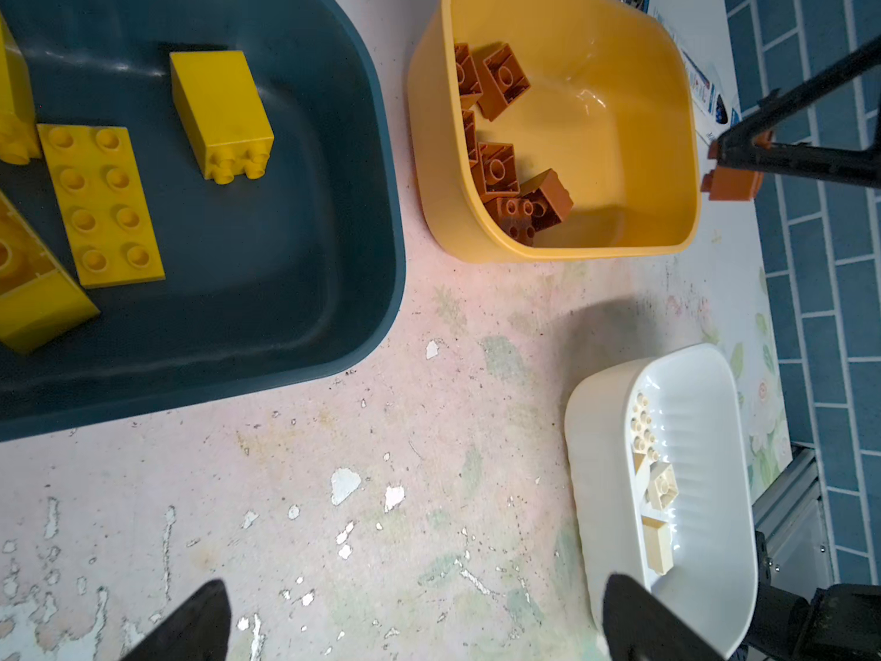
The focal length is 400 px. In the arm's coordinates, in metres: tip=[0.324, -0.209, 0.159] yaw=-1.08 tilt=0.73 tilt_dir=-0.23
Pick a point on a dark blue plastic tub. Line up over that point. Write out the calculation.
Dark blue plastic tub: pixel (275, 302)
Spot straight below the gripper: (280, 472)
Offset right in the picture: about -0.006 m
Offset up in the picture: about 0.087 m
Picture right, in the arm's axes = (cos(yaw), sin(yaw)) = (cos(-1.08), sin(-1.08)) = (0.471, -0.882)
Picture up, in the arm's axes = (-sin(yaw), cos(yaw)) = (0.882, 0.471)
Move = offset right * picture right + offset up * picture up = -0.006 * (0.471, -0.882) + 0.087 * (0.882, 0.471) = (0.074, 0.046) m
Goal = tip + move = (0.324, -0.209) + (0.074, 0.046) = (0.398, -0.163) m
Distance to move = sqrt(0.074^2 + 0.046^2) = 0.087 m
Lined up before the move (within 0.02 m)? 0.087 >= 0.02, so no
